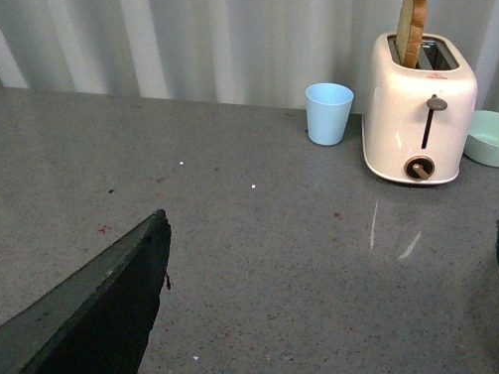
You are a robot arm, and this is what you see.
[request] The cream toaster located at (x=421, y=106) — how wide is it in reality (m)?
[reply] 0.135
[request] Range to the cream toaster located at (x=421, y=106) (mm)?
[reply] 488
